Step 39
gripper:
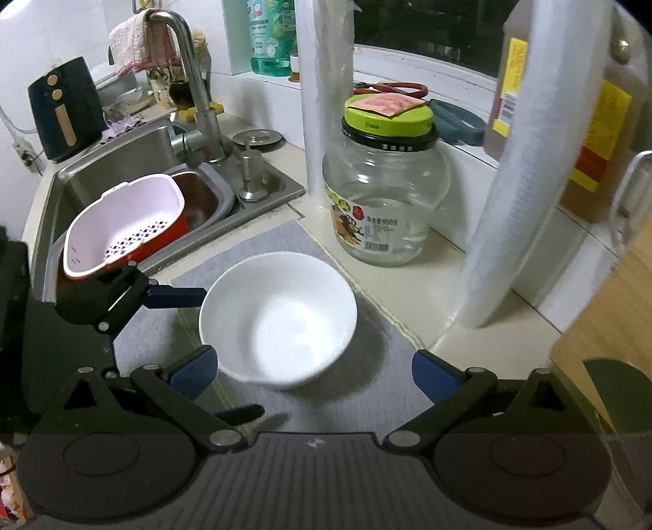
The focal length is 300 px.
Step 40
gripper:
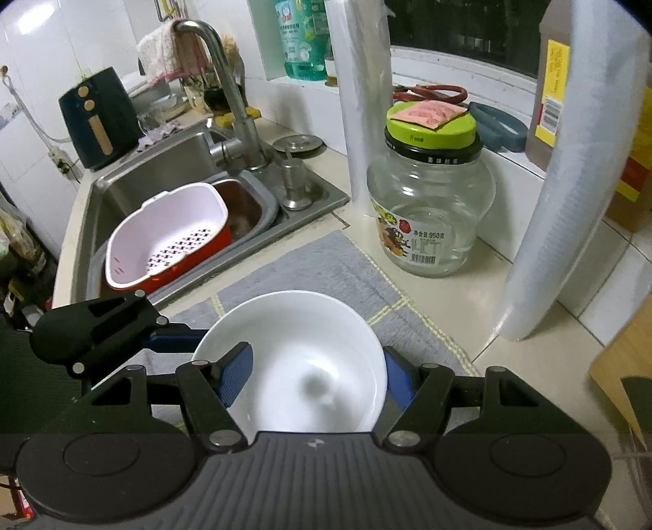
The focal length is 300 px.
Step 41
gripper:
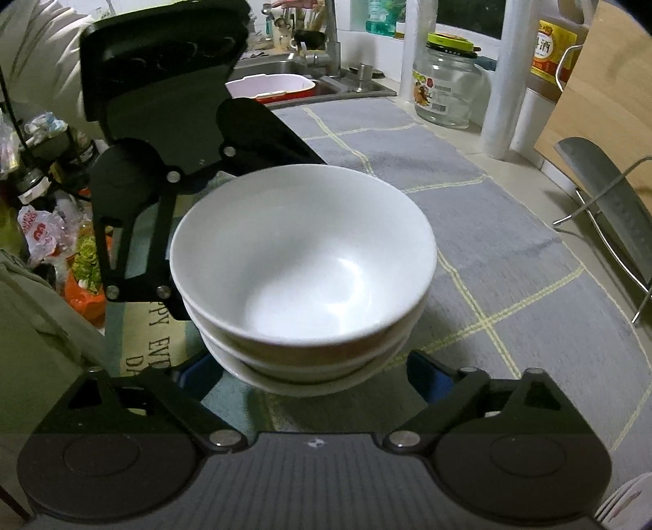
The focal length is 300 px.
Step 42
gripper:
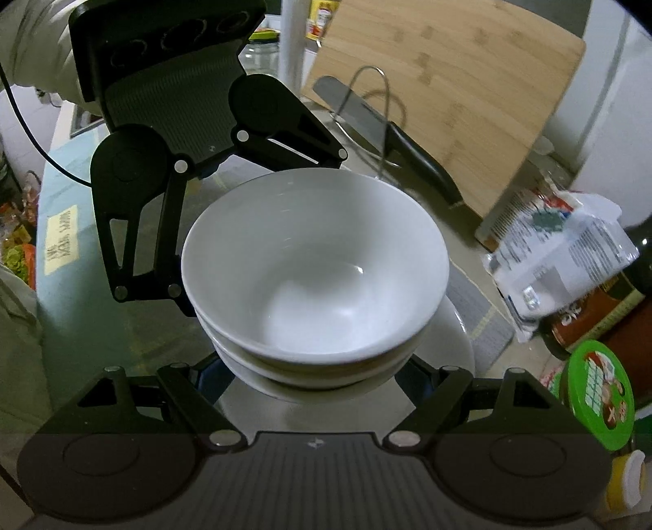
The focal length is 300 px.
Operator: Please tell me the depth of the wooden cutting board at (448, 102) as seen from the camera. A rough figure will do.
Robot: Its depth is about 27 centimeters.
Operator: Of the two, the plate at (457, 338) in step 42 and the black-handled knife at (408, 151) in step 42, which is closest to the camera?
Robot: The closer one is the plate.
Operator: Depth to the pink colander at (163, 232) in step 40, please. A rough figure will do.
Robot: I'd estimate 48 centimeters.
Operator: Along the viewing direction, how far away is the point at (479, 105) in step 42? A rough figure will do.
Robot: The depth is 25 centimeters.
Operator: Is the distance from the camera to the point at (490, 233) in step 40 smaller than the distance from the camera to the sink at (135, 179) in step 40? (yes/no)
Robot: yes
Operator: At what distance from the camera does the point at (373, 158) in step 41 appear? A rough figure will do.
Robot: Approximately 31 centimeters.
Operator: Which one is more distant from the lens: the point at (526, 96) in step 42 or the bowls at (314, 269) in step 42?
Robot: The point at (526, 96) in step 42 is the more distant one.
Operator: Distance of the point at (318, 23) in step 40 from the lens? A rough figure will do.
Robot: Depth: 37 centimeters.
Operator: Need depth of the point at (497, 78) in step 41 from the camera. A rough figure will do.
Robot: It's 27 centimeters away.
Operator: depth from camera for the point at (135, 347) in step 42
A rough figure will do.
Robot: Roughly 21 centimeters.
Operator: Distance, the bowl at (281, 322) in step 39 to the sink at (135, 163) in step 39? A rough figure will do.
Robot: About 73 centimeters, straight-line.
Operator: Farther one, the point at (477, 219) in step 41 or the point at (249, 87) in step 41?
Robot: My answer is the point at (249, 87) in step 41.
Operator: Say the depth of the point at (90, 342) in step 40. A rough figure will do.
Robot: 13 centimeters.
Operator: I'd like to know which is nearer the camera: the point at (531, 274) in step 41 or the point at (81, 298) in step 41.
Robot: The point at (531, 274) in step 41, by the look of it.
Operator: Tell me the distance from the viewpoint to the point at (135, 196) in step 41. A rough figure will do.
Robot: Depth: 13 centimeters.
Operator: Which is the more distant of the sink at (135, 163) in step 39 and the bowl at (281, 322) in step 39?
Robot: It's the sink.
